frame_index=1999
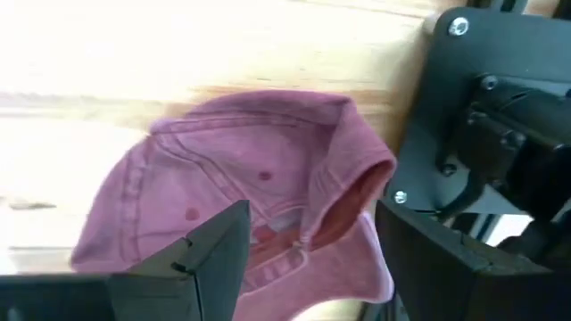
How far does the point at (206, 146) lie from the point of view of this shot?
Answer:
approx. 171 mm
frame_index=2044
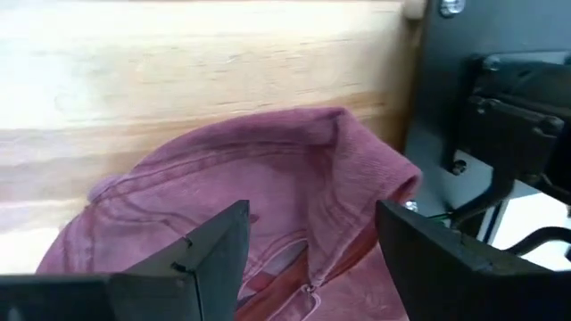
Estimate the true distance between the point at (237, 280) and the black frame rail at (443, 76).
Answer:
approx. 132 mm
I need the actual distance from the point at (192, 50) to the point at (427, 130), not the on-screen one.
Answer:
approx. 123 mm
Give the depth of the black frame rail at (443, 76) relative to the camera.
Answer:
approx. 142 mm
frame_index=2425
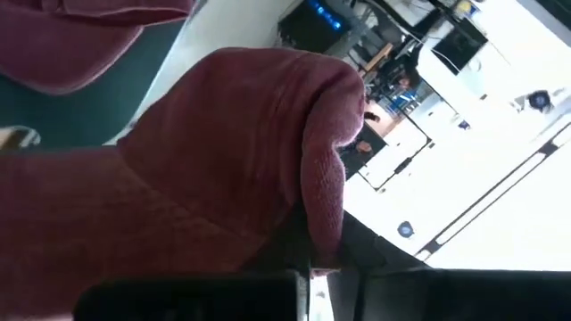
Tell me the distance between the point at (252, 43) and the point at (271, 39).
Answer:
approx. 285 mm
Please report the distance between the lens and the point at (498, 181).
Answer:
approx. 2404 mm
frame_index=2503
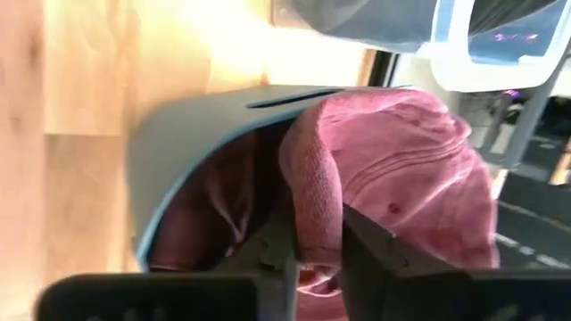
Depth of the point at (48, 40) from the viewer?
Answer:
approx. 144 mm
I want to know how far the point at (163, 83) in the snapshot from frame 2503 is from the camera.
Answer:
approx. 185 mm
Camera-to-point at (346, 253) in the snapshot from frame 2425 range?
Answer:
approx. 69 mm
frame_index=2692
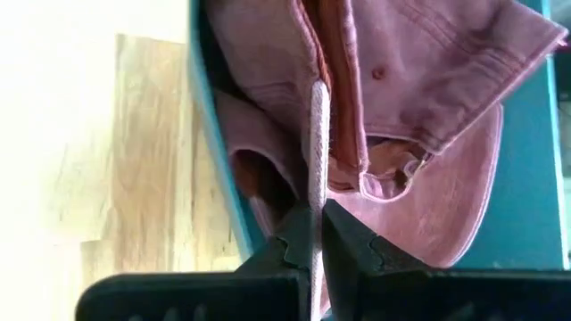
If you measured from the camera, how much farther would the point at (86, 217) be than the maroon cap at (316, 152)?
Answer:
approx. 60 mm
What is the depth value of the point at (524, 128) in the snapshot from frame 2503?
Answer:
approx. 2243 mm
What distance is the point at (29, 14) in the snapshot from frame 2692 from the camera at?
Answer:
approx. 143 mm
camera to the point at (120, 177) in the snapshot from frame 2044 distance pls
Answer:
approx. 121 mm
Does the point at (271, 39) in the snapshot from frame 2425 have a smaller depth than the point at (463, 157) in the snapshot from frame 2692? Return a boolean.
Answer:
false
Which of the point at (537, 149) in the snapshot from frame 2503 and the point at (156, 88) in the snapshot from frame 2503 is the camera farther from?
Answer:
the point at (537, 149) in the snapshot from frame 2503
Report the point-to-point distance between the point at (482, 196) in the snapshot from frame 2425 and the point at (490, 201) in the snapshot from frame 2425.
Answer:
approx. 76 mm
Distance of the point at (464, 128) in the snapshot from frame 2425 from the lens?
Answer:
approx. 3644 mm
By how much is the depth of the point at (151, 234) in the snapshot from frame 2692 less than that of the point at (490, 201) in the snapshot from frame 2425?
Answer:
2254 mm
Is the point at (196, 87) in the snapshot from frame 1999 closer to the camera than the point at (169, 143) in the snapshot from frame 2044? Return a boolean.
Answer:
false
